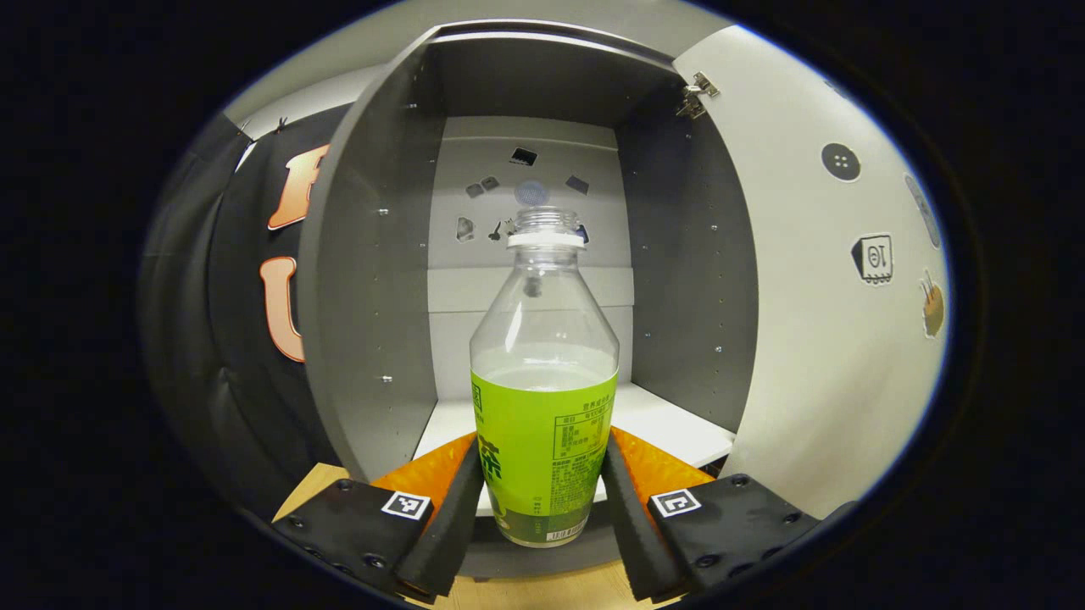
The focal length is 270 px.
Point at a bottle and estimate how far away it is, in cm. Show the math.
Location: (544, 341)
Edges: (471, 377), (616, 377)
Span in the image = 616 - 471 = 145 px
Actual span: about 5.6 cm
Depth = focal length * actual span / span in the image = 270 * 5.6 / 145 = 10.4 cm
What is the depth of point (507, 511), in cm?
10.0
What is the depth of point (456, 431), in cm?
29.8
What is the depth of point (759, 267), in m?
0.196
